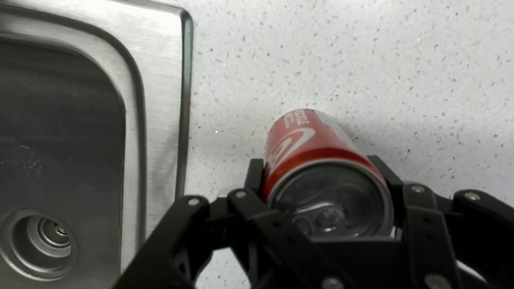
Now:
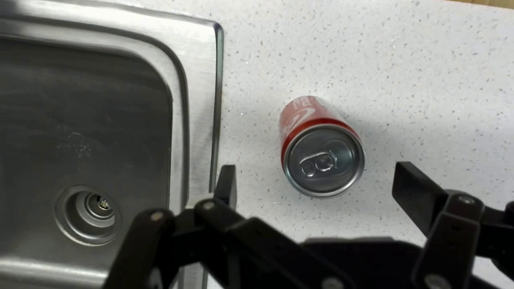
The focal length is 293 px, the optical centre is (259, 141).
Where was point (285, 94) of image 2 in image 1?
[274, 107]
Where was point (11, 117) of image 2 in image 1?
out of view
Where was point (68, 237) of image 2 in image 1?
[14, 270]
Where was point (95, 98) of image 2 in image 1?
[47, 106]
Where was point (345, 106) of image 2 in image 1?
[354, 125]
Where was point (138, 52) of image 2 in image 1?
[79, 46]
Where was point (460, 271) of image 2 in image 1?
on the gripper
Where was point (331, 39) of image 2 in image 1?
[337, 36]
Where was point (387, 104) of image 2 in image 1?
[408, 125]
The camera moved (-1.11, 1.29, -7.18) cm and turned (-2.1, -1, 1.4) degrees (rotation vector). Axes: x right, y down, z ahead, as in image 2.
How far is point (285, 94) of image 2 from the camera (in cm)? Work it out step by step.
Same point in image 1: (274, 107)
Lens distortion: small
Corrected for the turn = (274, 107) rotated by (2.1, 1, -1.4) degrees = (278, 96)
Shift in x = 278 - 285 = -7 px, too small to triangulate
Depth ≈ 28.6 cm
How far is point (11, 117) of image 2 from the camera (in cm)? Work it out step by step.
Same point in image 1: out of view, so can't triangulate
Depth ≈ 44.1 cm
